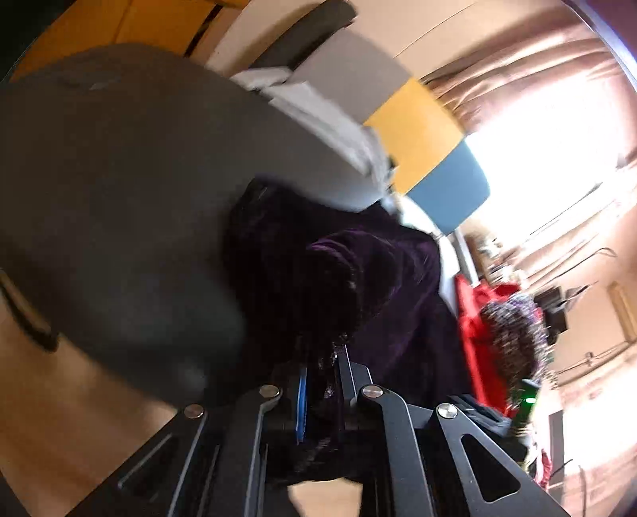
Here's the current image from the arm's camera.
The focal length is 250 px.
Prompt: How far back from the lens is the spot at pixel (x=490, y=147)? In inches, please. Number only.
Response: 42.7

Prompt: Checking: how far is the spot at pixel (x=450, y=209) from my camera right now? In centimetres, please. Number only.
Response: 114.5

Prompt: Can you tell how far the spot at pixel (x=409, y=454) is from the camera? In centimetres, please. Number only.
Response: 4.5

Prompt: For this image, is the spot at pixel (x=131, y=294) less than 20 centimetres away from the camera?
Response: yes

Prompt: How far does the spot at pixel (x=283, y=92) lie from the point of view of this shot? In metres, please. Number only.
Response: 0.621

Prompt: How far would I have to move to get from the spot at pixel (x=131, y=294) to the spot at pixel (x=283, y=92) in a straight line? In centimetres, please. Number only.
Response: 77.5

